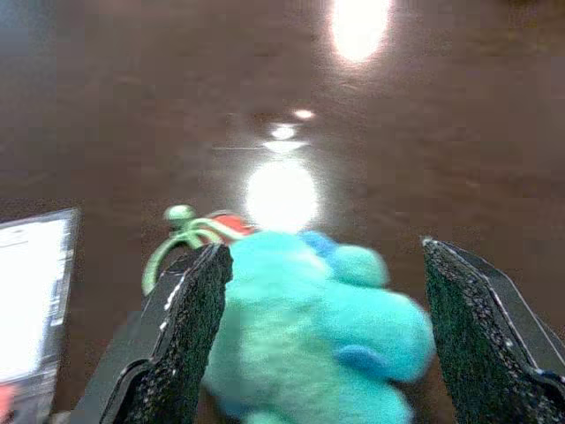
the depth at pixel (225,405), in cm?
12.6 cm.
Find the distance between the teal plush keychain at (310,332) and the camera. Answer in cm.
12.3 cm.
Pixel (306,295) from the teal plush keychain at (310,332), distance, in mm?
13 mm.
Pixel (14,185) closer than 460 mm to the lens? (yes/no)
Yes.
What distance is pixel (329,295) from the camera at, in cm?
12.8 cm.
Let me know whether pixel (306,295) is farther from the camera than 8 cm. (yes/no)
Yes.
